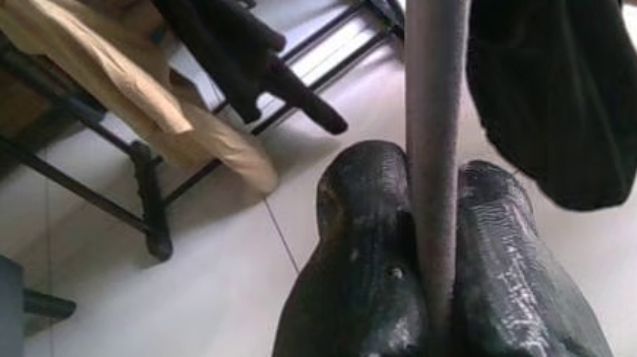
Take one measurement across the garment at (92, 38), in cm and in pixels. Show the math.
Real size ≈ 10.1 cm
Endpoints: (67, 72), (107, 19)
Size in the image = √((107 − 67)² + (72 − 19)²) = 66 px
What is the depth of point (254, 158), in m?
1.132
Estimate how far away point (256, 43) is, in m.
0.946
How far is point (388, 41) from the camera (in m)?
1.271
